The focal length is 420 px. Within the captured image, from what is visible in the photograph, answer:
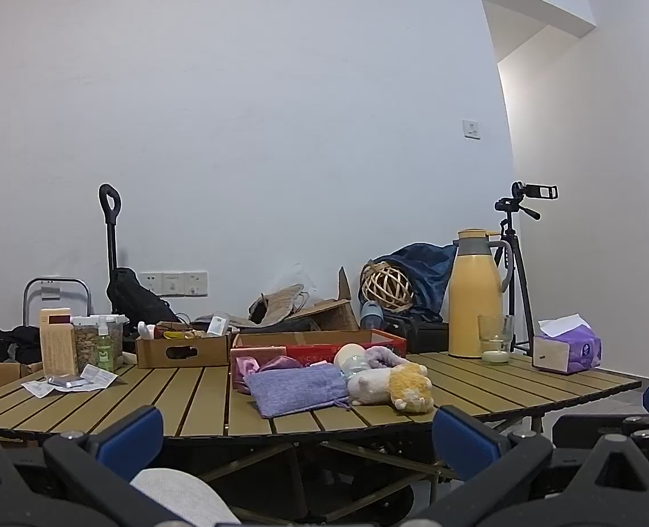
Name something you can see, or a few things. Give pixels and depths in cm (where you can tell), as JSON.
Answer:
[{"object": "glass", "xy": [495, 337]}, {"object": "purple knitted pouch", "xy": [295, 389], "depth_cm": 58.0}, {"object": "low red box", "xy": [330, 348], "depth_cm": 77.4}, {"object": "yellow thermos", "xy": [474, 292], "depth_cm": 96.3}, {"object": "slatted folding table", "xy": [165, 403]}, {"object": "white-and-yellow plush toy", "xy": [394, 387], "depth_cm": 55.7}]

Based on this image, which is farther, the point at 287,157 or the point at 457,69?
the point at 457,69

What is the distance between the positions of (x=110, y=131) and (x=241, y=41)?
67.8 centimetres

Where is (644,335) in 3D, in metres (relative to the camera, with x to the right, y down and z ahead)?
(1.883, 0.358, 1.922)

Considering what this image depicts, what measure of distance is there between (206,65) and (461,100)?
1.161 metres

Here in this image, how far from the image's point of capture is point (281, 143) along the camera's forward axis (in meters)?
1.642

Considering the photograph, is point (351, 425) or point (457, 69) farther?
point (457, 69)

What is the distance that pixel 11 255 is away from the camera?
4.485 ft

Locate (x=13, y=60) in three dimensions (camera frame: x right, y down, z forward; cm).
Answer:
(-141.1, -99.8, 140.3)

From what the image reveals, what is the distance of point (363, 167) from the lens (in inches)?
67.03

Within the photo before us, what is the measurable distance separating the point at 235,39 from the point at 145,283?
1.108m

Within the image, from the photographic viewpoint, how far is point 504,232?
4.980 feet

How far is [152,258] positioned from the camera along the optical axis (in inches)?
59.28

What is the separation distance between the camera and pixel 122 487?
65 mm

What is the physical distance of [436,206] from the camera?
1755 mm

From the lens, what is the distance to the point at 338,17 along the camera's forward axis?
5.734ft

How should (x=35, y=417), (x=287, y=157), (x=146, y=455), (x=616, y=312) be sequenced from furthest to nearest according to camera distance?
(x=616, y=312)
(x=287, y=157)
(x=35, y=417)
(x=146, y=455)

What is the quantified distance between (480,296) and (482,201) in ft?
3.237
